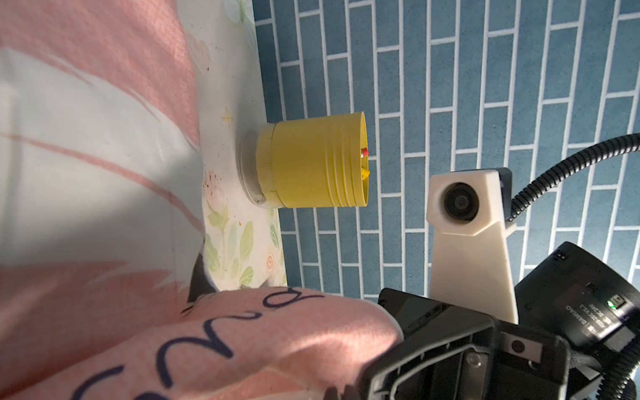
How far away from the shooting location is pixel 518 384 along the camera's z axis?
125 millimetres

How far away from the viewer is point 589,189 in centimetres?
41.5

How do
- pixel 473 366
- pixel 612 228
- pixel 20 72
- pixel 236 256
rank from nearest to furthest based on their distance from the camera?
pixel 20 72
pixel 473 366
pixel 236 256
pixel 612 228

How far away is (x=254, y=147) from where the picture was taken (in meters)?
0.38

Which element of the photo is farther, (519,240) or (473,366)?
(519,240)

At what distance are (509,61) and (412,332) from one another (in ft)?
1.46

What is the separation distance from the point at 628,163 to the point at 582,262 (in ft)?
1.23

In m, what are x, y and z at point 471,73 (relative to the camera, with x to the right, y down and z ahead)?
(0.231, -0.177, 0.428)

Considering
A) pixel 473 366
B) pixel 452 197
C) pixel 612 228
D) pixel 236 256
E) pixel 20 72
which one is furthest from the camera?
pixel 612 228

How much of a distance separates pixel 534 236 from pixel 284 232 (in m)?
0.44

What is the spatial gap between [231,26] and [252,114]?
0.324 ft

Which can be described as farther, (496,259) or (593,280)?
(593,280)

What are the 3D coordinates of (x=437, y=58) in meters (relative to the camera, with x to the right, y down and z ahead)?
(0.180, -0.200, 0.437)

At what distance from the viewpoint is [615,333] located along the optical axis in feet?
0.52

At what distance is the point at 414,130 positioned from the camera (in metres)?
0.46

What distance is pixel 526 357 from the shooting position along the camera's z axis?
0.13 meters

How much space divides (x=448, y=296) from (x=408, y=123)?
1.155 feet

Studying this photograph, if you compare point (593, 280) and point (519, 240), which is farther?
point (519, 240)

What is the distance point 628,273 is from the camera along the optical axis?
0.42 m

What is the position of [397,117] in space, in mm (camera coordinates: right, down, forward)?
(128, -124, 466)

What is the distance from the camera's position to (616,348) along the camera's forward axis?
0.523ft

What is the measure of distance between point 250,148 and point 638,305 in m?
0.38

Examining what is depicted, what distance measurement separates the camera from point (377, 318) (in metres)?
0.11
